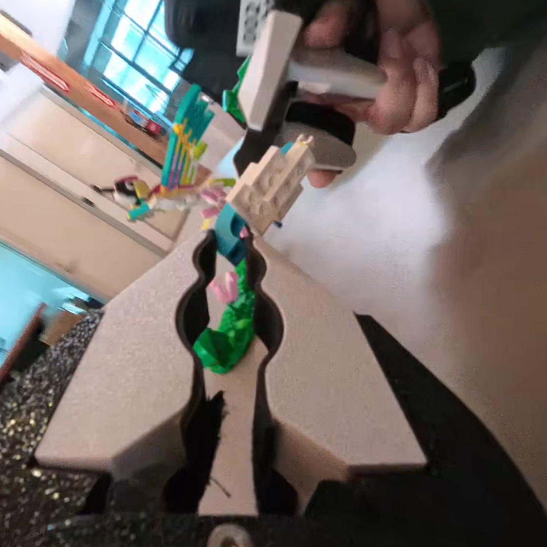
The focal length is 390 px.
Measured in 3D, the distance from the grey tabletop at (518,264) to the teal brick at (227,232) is 0.12 meters.
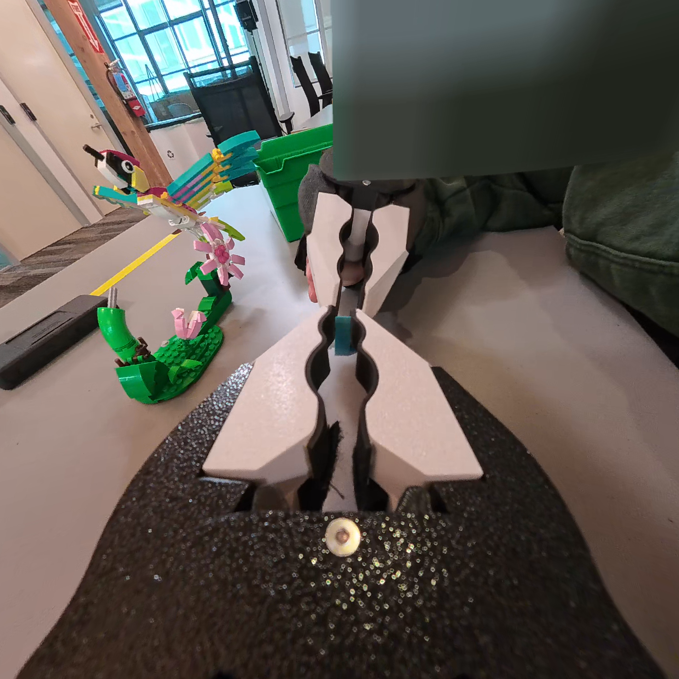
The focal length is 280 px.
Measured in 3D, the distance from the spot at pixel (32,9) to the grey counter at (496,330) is 5.75 meters.
